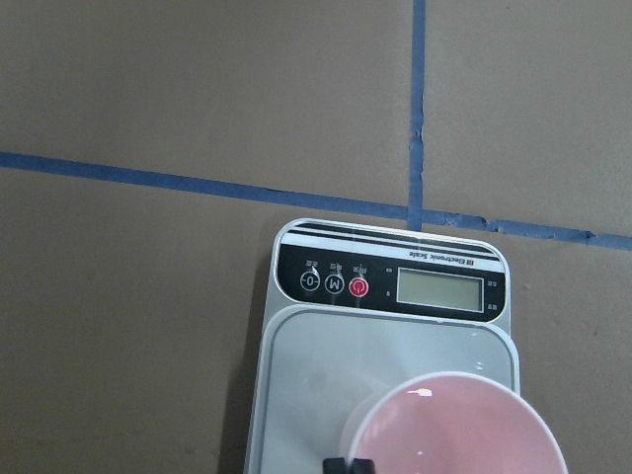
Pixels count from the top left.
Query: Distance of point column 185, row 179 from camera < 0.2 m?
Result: nope
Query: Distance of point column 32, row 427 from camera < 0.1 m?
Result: nope
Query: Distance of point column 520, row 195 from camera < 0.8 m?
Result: yep
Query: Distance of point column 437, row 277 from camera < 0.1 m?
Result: nope
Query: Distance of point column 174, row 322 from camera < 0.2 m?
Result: nope
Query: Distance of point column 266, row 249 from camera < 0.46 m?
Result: yep
